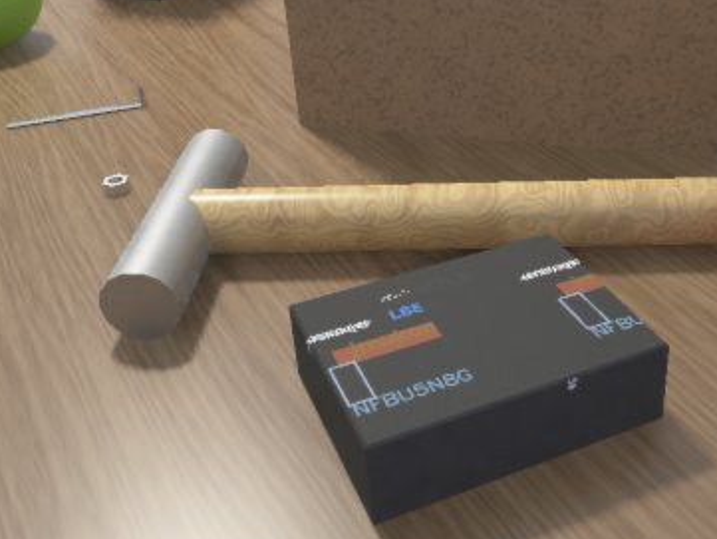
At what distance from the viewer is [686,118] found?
1.314ft

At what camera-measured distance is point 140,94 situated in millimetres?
511

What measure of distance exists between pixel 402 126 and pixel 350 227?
0.117 meters

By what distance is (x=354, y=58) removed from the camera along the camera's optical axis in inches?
17.30

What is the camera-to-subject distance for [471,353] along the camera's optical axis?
26.3 cm

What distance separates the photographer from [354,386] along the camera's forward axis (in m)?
0.256

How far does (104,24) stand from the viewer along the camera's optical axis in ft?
2.050

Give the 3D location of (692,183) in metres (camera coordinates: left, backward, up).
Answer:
(-0.122, -0.336, 0.031)

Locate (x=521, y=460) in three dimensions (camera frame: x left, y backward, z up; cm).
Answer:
(-4.4, -25.9, -5.2)

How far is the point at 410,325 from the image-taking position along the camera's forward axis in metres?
0.276

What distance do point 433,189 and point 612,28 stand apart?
0.116 meters

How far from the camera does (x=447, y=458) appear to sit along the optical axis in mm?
249
